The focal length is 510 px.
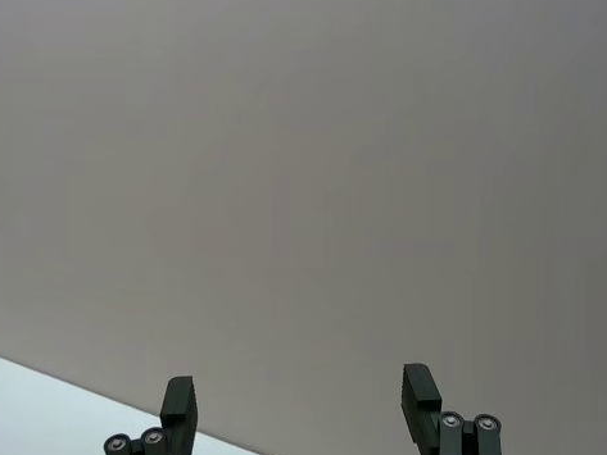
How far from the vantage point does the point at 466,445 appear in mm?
140

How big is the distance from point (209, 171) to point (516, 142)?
250 mm

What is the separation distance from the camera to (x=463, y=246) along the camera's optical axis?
367mm

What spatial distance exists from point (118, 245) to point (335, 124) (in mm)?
260

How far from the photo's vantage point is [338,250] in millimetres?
409

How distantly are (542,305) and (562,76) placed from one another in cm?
15.2

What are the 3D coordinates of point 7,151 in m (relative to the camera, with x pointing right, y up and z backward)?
(-0.331, 0.085, -0.552)

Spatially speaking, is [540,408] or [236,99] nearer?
[540,408]

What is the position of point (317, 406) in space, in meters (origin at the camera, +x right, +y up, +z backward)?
(0.012, -0.157, -0.437)

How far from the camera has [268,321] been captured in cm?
44.6

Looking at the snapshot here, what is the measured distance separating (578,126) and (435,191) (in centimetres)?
9.8

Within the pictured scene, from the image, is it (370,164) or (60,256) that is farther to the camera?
(60,256)

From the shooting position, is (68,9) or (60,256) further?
(60,256)

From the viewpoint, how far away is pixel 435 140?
0.365 meters

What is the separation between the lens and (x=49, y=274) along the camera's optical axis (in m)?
0.554

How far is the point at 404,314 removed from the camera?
0.393m

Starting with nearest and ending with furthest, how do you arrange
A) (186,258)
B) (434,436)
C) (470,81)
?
(434,436), (470,81), (186,258)

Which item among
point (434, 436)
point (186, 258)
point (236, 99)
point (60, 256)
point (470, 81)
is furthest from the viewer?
point (60, 256)

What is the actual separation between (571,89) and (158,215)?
0.354 metres

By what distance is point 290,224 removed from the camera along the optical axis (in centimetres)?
42.4

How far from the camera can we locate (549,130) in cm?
33.3

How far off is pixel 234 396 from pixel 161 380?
0.289 ft

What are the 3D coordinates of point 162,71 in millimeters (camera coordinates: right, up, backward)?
(-127, 141, -453)
